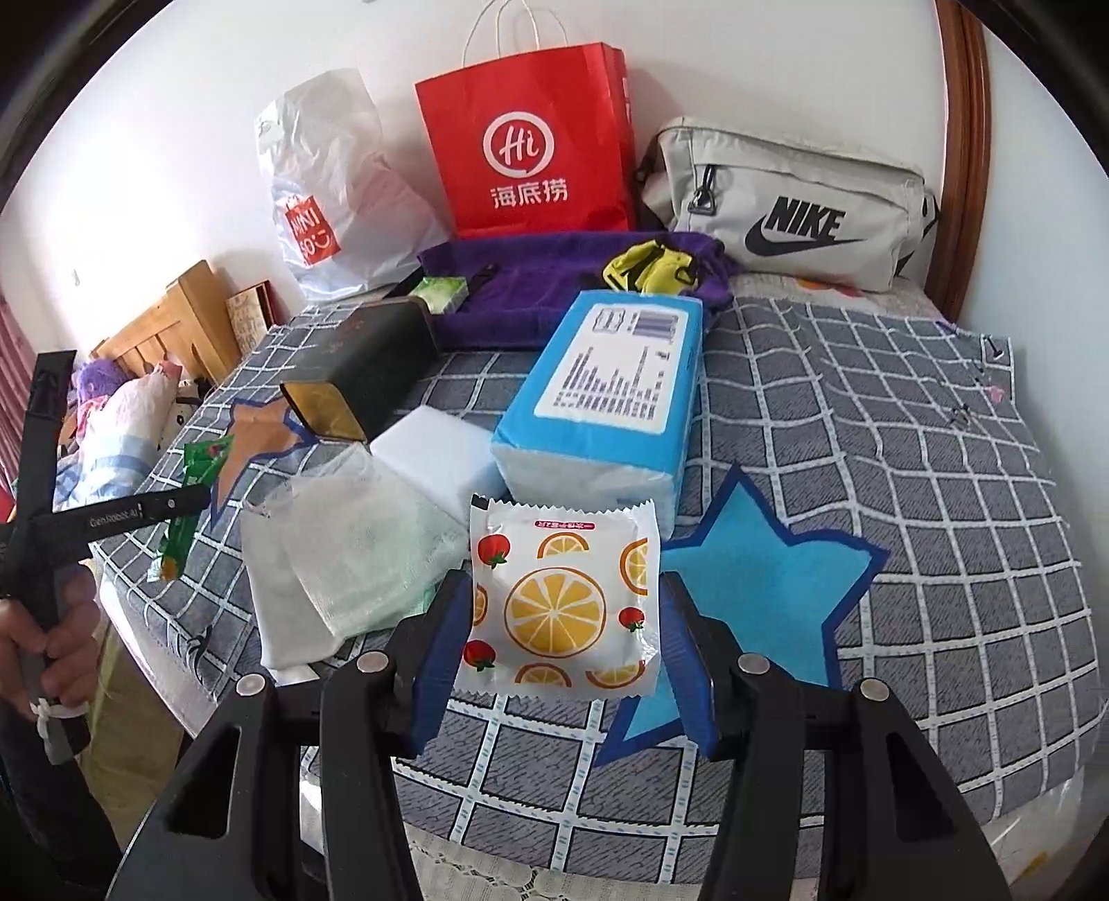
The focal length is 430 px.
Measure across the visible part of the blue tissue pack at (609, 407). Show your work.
True span ~ 8.8 cm
Edges: (517, 394), (689, 420)
Span in pixels = sqrt((689 - 517)**2 + (420 - 394)**2) = 174 px
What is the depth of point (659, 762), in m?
0.140
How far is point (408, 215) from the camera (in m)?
0.454
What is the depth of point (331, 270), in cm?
46.7
